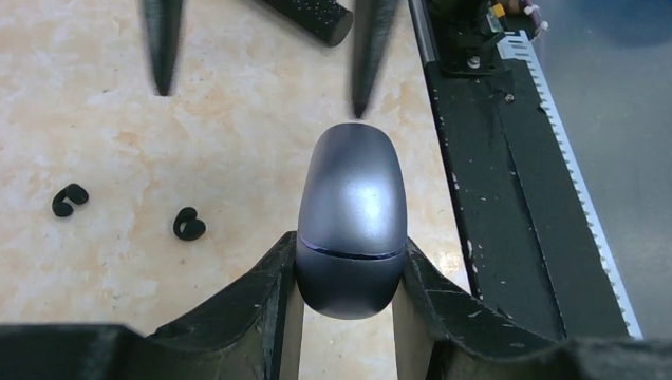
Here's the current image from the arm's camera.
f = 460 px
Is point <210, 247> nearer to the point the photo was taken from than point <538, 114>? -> yes
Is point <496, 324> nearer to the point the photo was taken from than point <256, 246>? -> yes
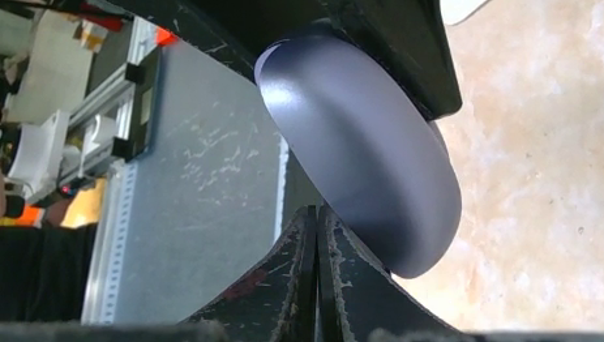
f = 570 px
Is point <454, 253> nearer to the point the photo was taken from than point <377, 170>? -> no
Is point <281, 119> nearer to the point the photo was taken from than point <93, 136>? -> yes
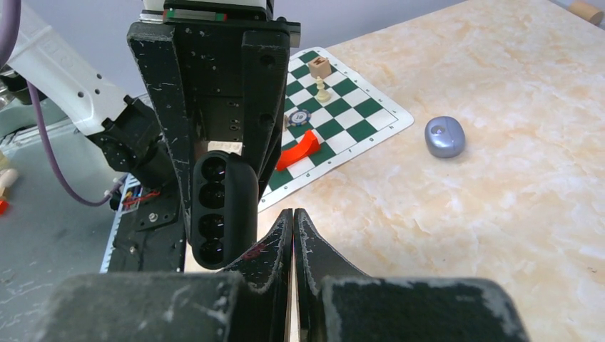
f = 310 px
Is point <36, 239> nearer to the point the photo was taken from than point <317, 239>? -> no
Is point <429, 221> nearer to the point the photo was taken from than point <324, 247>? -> no
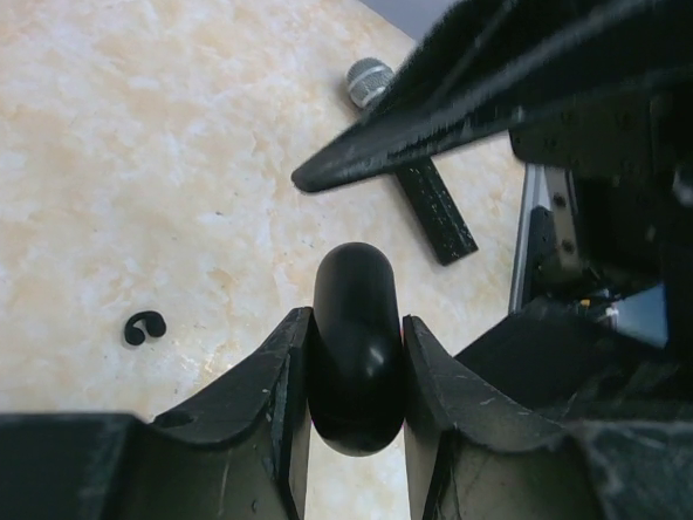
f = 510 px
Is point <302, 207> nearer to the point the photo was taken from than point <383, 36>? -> yes
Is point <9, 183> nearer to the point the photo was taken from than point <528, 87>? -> no
